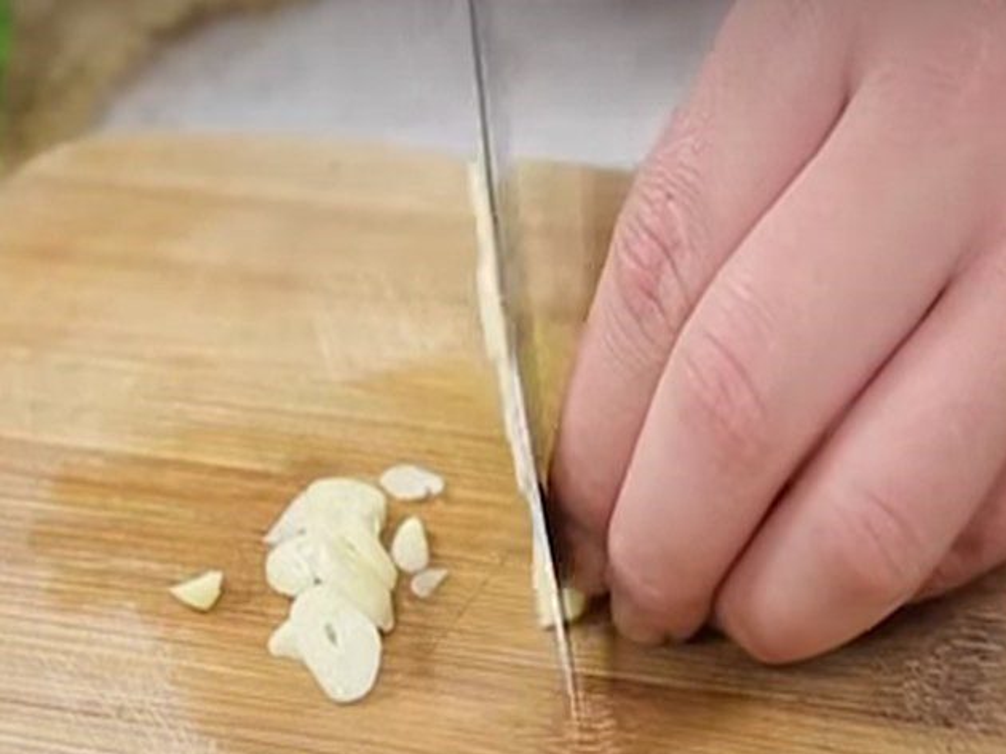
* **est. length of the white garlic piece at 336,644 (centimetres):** 1.6
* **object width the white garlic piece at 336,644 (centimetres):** 1.1
